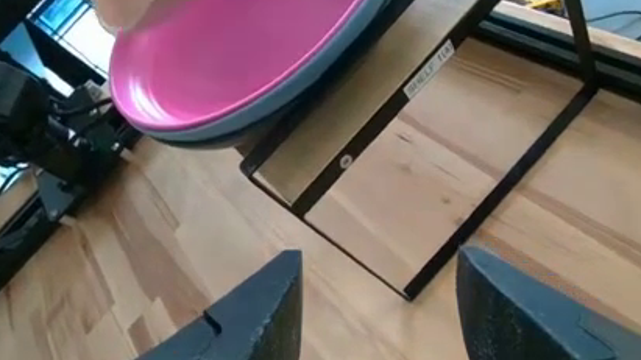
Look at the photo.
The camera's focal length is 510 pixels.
how far forward along the gripper's pointing direction is the magenta plate located at x=269, y=35 relative to the finger tips
Say it as you would aloud. twenty-one centimetres
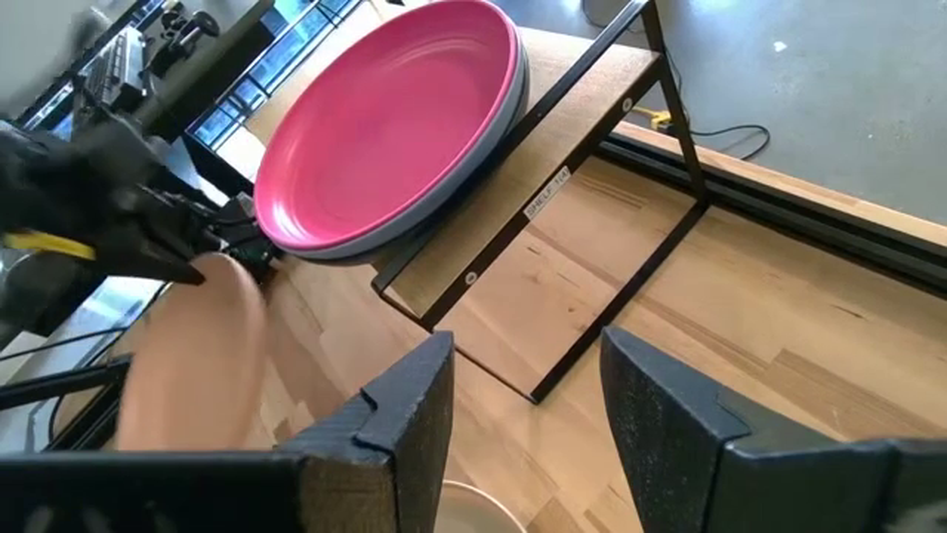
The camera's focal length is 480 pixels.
how far forward along the gripper's pointing direction is the dark grey plate located at x=489, y=141 relative to the finger tips
Say it as you would aloud. fifteen centimetres
